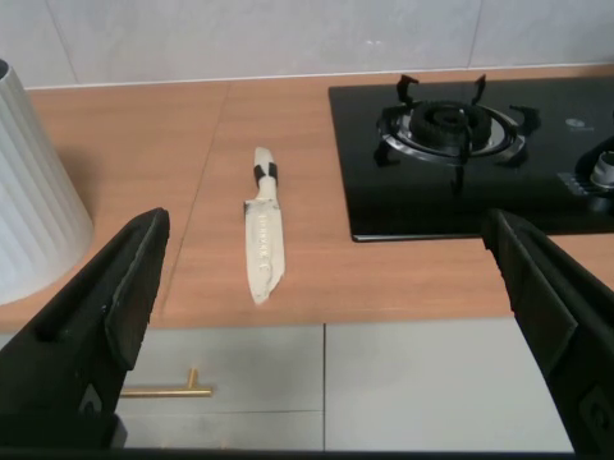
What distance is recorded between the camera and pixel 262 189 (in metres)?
0.529

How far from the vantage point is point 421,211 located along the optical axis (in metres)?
0.515

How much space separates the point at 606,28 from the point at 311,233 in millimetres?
800

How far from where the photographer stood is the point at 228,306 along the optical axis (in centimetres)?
41.4

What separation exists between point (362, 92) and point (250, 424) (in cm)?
61.2

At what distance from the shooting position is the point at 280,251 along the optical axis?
0.457 m

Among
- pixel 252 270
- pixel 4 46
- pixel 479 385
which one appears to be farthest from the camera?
pixel 4 46

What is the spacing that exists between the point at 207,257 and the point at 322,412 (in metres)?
0.354

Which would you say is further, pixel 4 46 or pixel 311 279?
pixel 4 46

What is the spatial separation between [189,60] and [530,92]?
656 millimetres

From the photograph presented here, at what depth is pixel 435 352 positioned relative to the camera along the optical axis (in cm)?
53.2

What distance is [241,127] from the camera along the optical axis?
2.232 feet

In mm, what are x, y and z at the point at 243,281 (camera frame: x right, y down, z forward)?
(-66, 54, 434)

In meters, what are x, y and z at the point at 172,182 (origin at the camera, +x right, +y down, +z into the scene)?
(-0.186, -0.066, 0.568)

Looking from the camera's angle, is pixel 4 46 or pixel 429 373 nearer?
pixel 429 373

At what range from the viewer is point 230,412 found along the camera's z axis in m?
0.632

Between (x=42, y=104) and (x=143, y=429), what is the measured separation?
610mm

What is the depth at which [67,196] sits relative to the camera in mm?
441

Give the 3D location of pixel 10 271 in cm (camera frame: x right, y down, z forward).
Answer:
(-29.0, 4.1, 39.9)

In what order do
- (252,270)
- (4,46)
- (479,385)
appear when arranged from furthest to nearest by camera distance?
(4,46)
(479,385)
(252,270)

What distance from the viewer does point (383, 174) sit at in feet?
1.876

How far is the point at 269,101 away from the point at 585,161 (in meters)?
0.507
